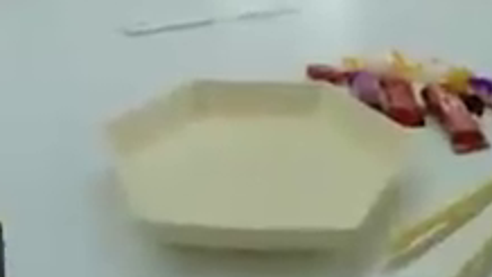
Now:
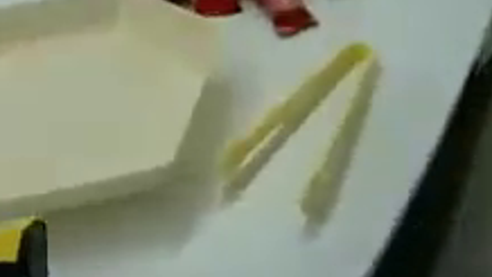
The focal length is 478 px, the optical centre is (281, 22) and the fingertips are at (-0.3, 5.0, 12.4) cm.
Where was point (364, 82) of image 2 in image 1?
out of view
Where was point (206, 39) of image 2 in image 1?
[393, 142]
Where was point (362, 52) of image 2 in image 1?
out of view
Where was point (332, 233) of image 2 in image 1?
out of view
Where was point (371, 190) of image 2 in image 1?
out of view
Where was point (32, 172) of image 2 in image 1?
[226, 214]
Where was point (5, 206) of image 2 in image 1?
[201, 230]
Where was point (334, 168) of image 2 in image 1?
[485, 260]
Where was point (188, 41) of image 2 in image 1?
[377, 141]
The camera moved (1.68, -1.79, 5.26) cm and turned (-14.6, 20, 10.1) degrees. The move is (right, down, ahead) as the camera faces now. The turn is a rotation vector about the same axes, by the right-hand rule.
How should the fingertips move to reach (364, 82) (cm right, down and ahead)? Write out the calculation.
In image 1: out of view, so can't triangulate
Depth by eye ≈ 28.8 cm
Right of the camera = (x − centre x) × depth ÷ focal length = (364 − 281) × 28.8 ÷ 478 = 5.0 cm
Down from the camera = (y − centre y) × depth ÷ focal length = (82 − 22) × 28.8 ÷ 478 = 3.6 cm
From the fingertips = (right, down, depth) − fingertips = (5.0, 3.6, 28.8) − (-0.3, 5.0, 12.4) = (5.3, -1.4, 16.4) cm
Between the fingers? no
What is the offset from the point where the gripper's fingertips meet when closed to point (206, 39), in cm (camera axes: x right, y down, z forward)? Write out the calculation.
In image 1: (393, 142)
Lens distortion: too large to triangulate
Depth by eye ≈ 30.5 cm
Right of the camera = (x − centre x) × depth ÷ focal length = (206 − 281) × 30.5 ÷ 478 = -4.8 cm
Down from the camera = (y − centre y) × depth ÷ focal length = (39 − 22) × 30.5 ÷ 478 = 1.1 cm
From the fingertips = (right, down, depth) − fingertips = (-4.8, 1.1, 30.5) − (-0.3, 5.0, 12.4) = (-4.5, -3.9, 18.1) cm
Between the fingers? no
